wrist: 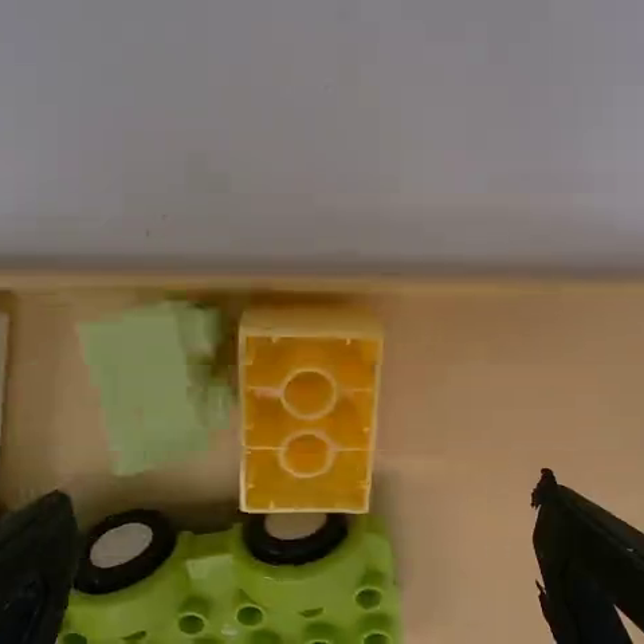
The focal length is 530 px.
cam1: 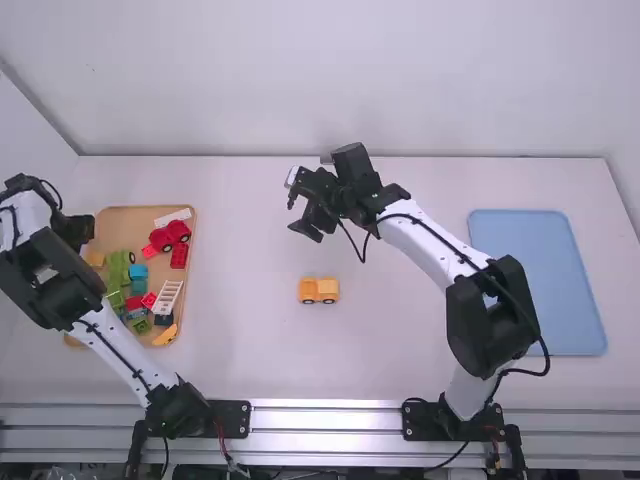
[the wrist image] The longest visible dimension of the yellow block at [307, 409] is 50 millimeters.
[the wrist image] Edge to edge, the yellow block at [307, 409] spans 32 millimeters.
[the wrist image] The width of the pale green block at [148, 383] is 29 millimeters.
